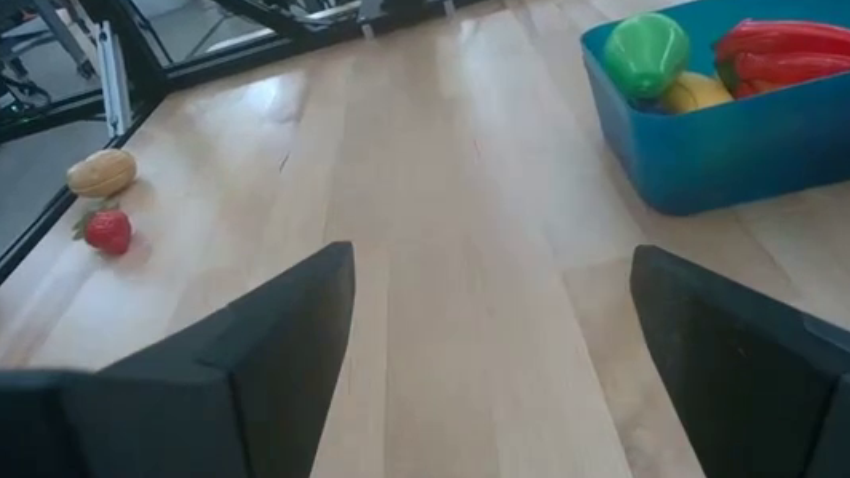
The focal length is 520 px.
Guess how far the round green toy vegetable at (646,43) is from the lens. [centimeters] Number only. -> 30.4
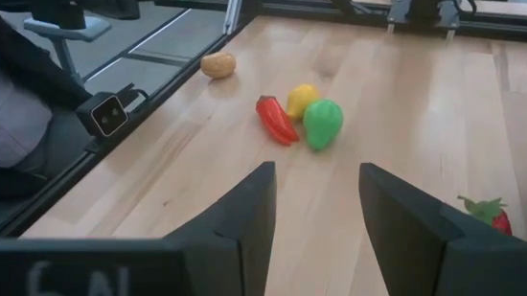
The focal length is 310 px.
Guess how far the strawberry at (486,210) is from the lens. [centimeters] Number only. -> 28.1
